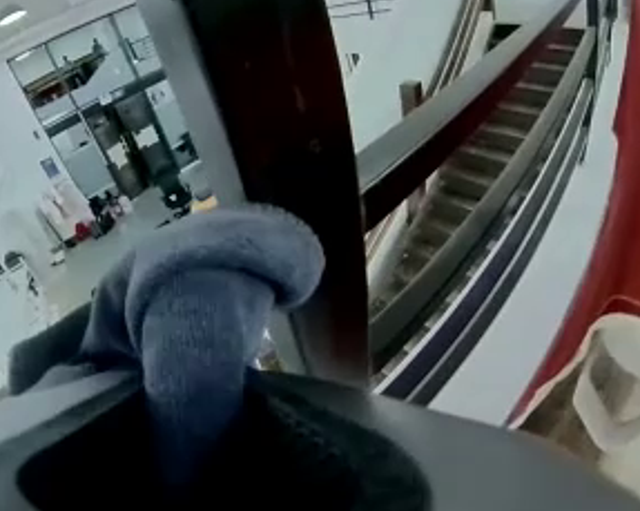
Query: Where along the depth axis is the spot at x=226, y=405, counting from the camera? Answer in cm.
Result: 10.8 centimetres, roughly.
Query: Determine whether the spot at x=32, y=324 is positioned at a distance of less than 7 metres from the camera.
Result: yes
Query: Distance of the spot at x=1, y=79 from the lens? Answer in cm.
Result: Roughly 430.3 centimetres from the viewpoint.
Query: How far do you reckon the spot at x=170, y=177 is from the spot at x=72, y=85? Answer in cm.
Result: Just about 342.8 centimetres.
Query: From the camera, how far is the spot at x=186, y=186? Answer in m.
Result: Roughly 6.934 metres.
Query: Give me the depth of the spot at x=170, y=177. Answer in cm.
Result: Around 658.2 centimetres.
